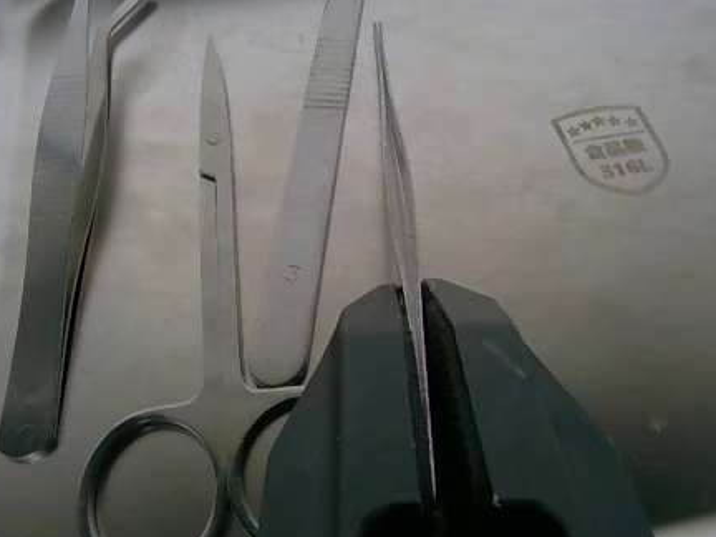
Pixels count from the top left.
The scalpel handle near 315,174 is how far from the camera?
124 mm from the camera.

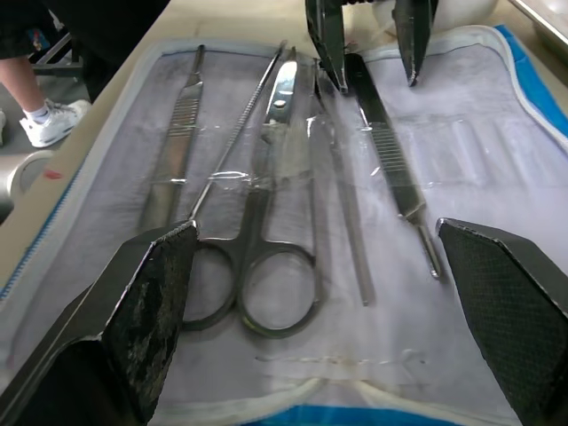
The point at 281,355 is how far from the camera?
79 mm from the camera.

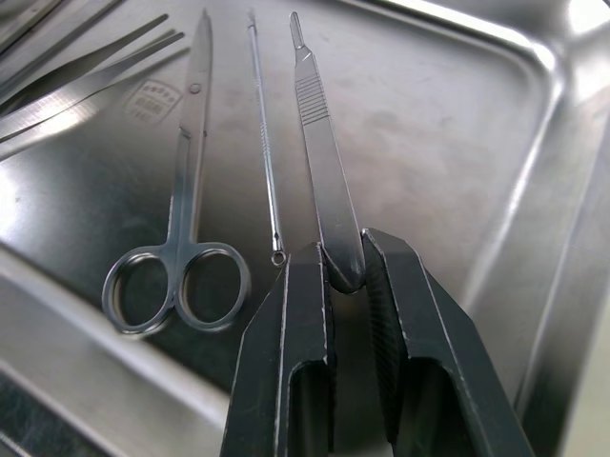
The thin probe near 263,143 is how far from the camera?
133 mm from the camera.

